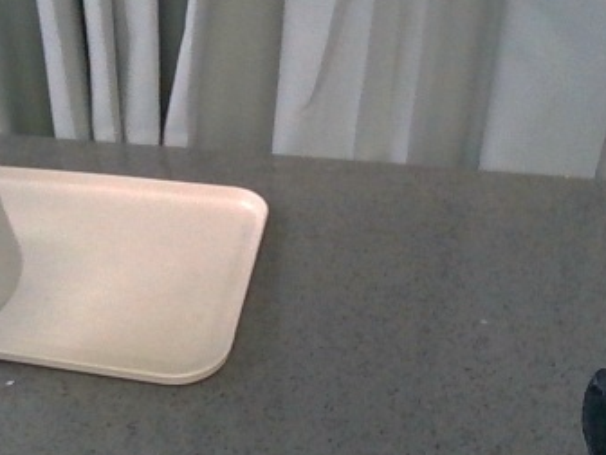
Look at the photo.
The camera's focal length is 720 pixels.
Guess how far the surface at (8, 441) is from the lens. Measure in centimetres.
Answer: 38.6 cm or so.
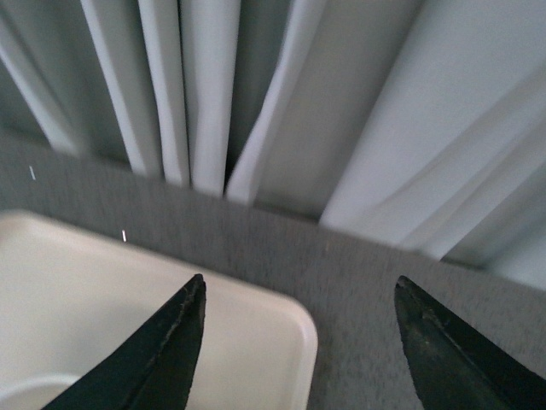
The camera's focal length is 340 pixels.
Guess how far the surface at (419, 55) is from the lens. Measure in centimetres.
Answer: 21.7 cm or so.
